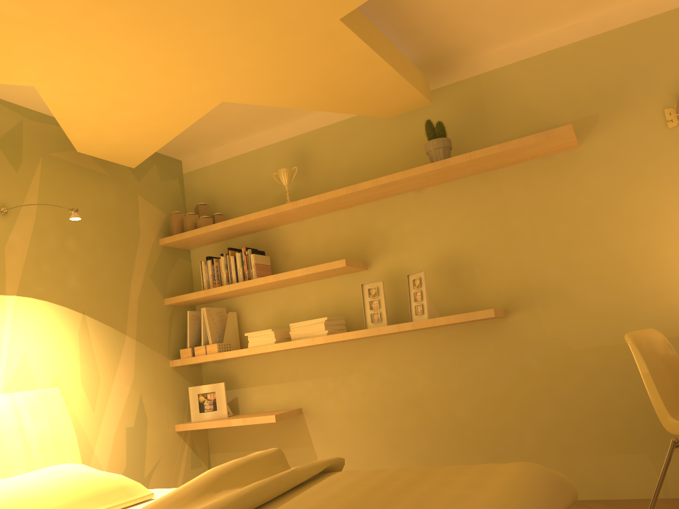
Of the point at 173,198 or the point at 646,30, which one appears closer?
the point at 646,30

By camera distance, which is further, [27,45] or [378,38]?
[378,38]

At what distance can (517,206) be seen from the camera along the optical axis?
3.16 meters

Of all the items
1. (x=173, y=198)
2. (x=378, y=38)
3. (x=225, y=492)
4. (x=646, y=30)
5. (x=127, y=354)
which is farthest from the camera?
(x=173, y=198)

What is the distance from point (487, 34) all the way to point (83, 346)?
8.99 ft

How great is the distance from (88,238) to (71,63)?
4.14 feet

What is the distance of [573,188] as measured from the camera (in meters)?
3.04

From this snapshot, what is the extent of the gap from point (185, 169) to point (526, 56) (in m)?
2.42

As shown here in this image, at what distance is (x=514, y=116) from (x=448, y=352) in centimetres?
134

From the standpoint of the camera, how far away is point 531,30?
3.12 m

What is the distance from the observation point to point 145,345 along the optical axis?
3604mm

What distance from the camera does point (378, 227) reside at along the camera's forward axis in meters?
3.52

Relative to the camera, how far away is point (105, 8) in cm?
207

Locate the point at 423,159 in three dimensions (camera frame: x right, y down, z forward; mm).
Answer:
(489, -555, 3427)

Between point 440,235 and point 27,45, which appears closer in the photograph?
point 27,45

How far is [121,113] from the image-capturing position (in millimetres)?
2872

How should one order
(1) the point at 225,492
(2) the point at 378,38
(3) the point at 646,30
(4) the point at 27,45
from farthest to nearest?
1. (3) the point at 646,30
2. (2) the point at 378,38
3. (4) the point at 27,45
4. (1) the point at 225,492

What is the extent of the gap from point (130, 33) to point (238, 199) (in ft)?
6.03

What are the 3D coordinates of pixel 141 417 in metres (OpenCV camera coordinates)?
(-1.17, 0.96, 3.46)

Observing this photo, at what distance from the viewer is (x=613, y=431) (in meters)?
2.85

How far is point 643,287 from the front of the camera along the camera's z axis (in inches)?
112

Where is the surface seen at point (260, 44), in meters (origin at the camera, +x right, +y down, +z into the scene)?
(-0.32, -0.87, 2.43)

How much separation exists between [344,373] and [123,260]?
1511 mm
